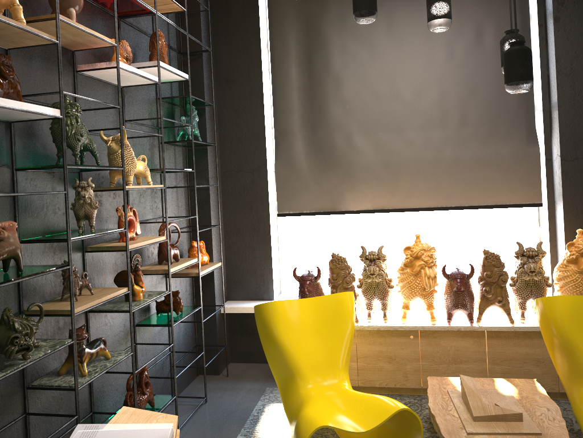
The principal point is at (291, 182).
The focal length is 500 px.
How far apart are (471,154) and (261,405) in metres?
2.54

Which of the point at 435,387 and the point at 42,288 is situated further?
the point at 435,387

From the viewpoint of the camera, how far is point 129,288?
275 cm

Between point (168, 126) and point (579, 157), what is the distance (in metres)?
3.14

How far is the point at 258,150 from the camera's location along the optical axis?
4.49 meters

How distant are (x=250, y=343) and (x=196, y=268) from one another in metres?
1.02

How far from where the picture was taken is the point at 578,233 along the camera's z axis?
11.2ft

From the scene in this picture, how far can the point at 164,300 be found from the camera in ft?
11.6

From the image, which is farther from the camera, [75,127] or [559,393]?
[559,393]

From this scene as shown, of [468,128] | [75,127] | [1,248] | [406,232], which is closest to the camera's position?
[1,248]

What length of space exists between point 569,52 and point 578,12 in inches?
11.6

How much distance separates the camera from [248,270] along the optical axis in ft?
14.8

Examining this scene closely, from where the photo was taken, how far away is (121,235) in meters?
2.97

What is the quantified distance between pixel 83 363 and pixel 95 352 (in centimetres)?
12

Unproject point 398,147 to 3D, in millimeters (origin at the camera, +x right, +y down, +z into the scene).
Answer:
(903, -289, 4239)

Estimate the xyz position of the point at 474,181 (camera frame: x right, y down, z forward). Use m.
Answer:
(1.50, -0.01, 4.12)

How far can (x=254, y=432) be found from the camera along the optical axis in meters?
3.24

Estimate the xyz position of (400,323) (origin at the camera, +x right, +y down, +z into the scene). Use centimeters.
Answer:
(79, 103, 367)

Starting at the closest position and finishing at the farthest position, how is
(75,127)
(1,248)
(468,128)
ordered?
(1,248), (75,127), (468,128)

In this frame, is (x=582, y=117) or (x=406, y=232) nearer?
(x=582, y=117)

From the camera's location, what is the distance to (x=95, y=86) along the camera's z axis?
3.01m

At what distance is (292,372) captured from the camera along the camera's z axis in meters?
2.96

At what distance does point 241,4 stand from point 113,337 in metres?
2.98
